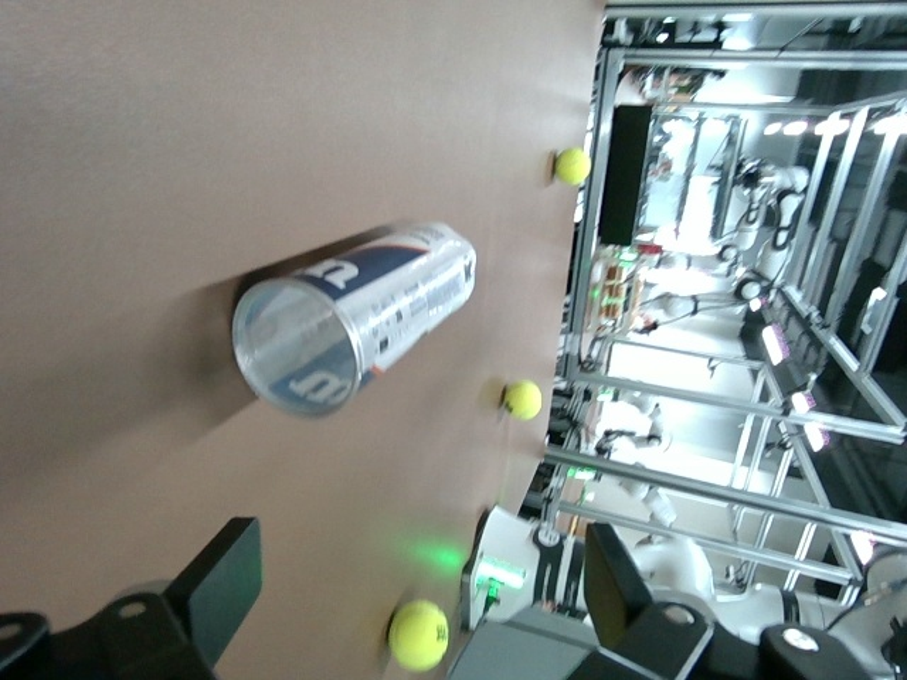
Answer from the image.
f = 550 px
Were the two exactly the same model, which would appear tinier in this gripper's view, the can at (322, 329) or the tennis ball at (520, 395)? The tennis ball
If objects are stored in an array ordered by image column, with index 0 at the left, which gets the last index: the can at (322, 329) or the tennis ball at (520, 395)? The tennis ball
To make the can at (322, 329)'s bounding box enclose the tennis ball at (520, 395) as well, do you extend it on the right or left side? Right
